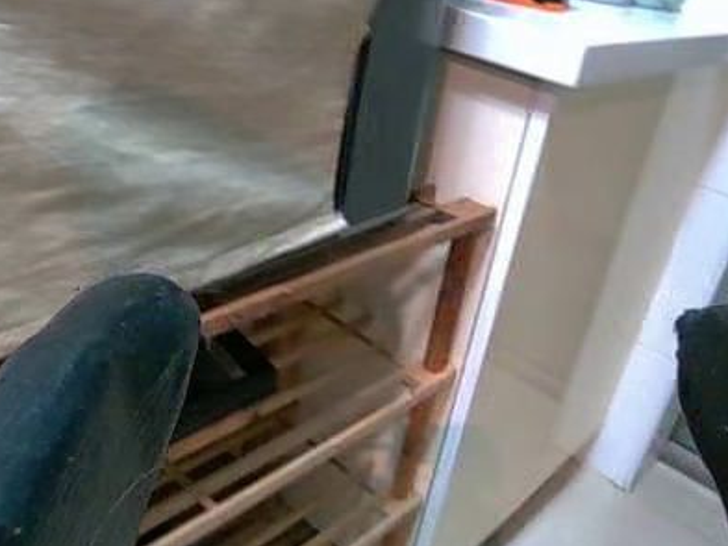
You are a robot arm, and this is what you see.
Input: In terms of depth, which comes first from the camera: the surface at x=356, y=41 or the surface at x=63, y=34?
Output: surface at x=63, y=34
Input: How far away from the viewer does the surface at x=323, y=243 sit, in centimetres? Just the number.
Output: 50.8
Input: Quick sanity check: the surface at x=217, y=37 more than 20 cm out from the camera?
Output: Yep.
Input: Give the depth of the surface at x=345, y=28 relative to the camera. [centimetres] Just the number.
Output: 42.7
